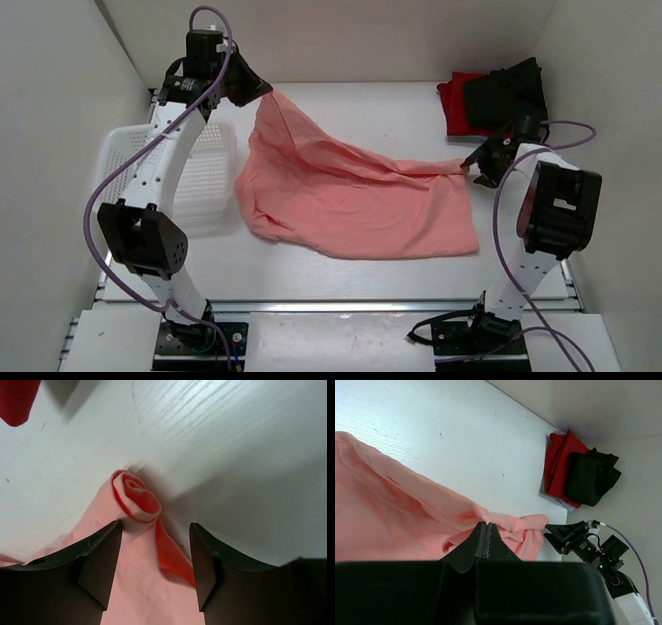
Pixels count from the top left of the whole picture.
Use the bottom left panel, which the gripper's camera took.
Q: Find the distance between the pink cloth at (135, 495) and the camera.
A: 140 mm, roughly.
Q: Find the distance between the point at (243, 512) and the camera.
A: Approximately 136 mm.
Q: How far from the camera would you say the point at (169, 425) is?
A: Around 134 mm.
Q: I'm trying to figure out if the point at (33, 415) or the point at (262, 449) is closer to the camera. Which?
A: I'd say the point at (262, 449).
Q: i need the depth for the point at (220, 503)
A: About 142 mm from the camera.
Q: Check whether the distance from the camera to the point at (116, 469) is below 70 mm. Yes or no?
A: no
